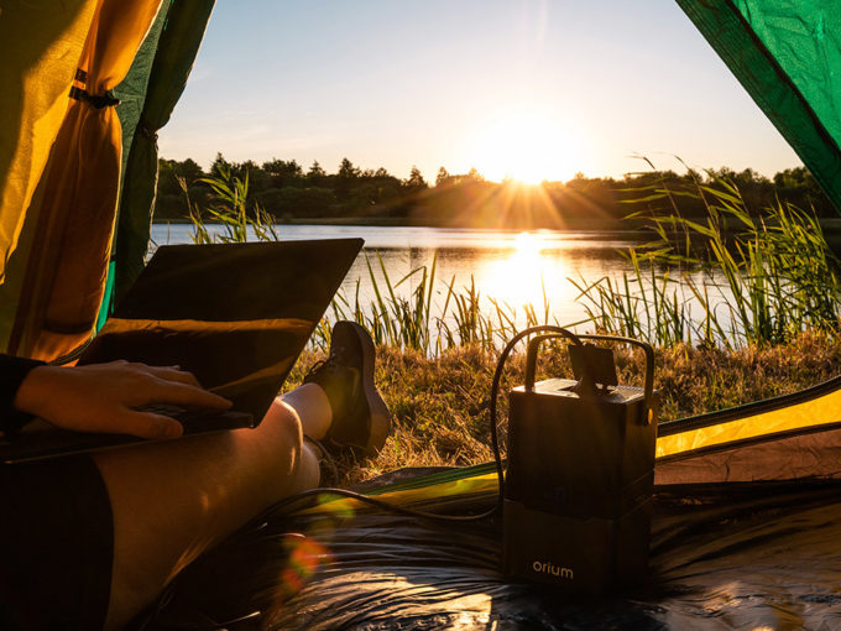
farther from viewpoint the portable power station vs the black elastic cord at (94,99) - the black elastic cord
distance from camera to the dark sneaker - 183 centimetres
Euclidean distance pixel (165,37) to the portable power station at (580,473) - 124 centimetres
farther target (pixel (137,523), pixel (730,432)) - pixel (730,432)
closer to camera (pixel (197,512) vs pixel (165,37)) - pixel (197,512)
